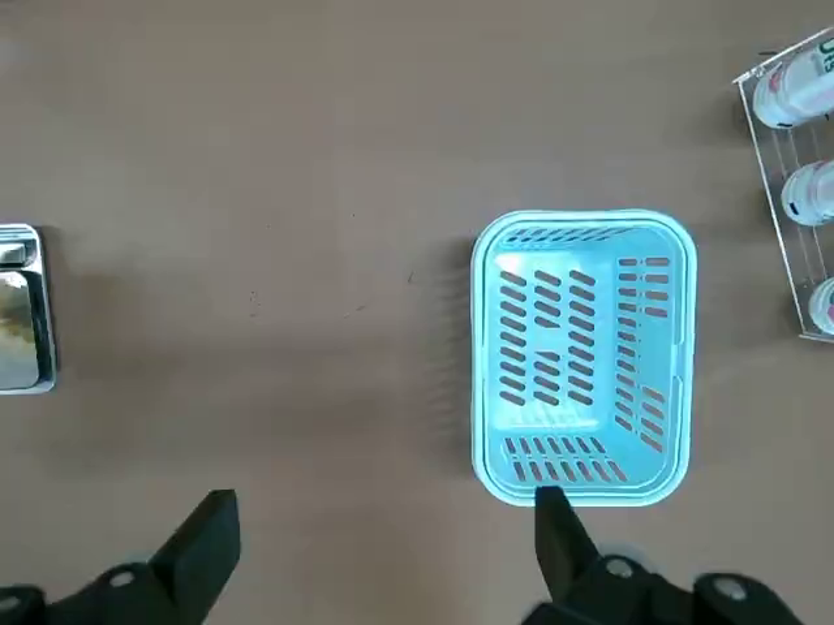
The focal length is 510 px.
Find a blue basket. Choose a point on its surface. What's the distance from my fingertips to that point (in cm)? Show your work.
Where the fingertips would meet: pixel (391, 491), depth ≈ 15.6 cm
Blue basket: pixel (583, 296), depth ≈ 60.2 cm
Ahead = object depth − fingertip depth = 60.2 − 15.6 = 44.6 cm
Right of the fingertips ≈ 20.5 cm
Down from the fingertips ≈ -7.7 cm
Total distance = √(ahead² + right² + down²) = √(44.6² + 20.5² + (-7.7)²) = 49.7 cm
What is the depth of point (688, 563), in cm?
63.4
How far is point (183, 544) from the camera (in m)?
0.109
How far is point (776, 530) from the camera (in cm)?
62.7
